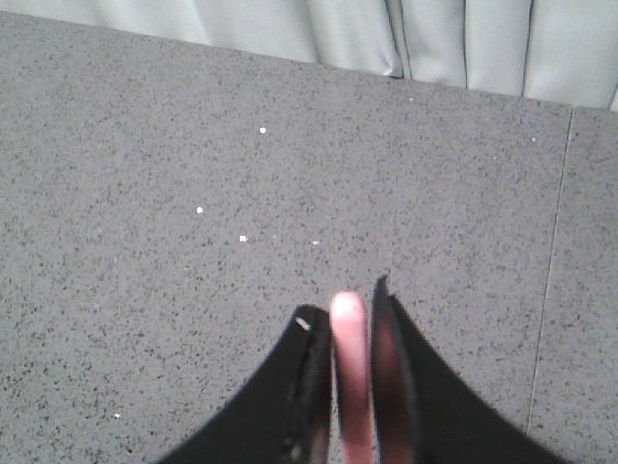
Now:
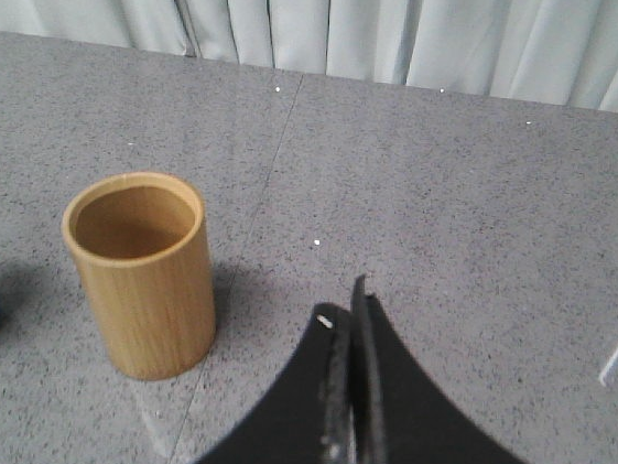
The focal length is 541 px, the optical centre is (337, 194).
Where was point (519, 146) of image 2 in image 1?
out of view
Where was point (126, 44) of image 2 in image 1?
[310, 58]
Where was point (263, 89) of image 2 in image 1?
[510, 139]
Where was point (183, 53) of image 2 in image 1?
[387, 73]
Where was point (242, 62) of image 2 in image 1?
[473, 87]
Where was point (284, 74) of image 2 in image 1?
[541, 107]
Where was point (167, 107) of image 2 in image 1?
[368, 171]
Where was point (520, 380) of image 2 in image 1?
out of view
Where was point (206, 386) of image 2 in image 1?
out of view
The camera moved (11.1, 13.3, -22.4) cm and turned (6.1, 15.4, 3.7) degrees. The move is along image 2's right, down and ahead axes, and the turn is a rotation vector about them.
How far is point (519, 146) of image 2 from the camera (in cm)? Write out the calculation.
Same point in image 1: out of view, so can't triangulate
Depth ≈ 64.8 cm
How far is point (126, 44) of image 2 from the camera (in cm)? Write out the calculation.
Same point in image 1: (310, 58)
Lens distortion: small
Corrected for the turn = (310, 58) rotated by (-6.1, -15.4, -3.7) degrees = (153, 120)
Parallax in y = 120 − 44 = 76 px
Pixels from centre = 120 − 194 = -74 px
Depth = (focal length × move down − pixels from centre × move ahead) / parallax = (541 × 13.3 − (-74) × (-22.4)) / 76 = (7195.3 − 1657.6) / 76 = 5537.7 / 76 = 72.9 cm
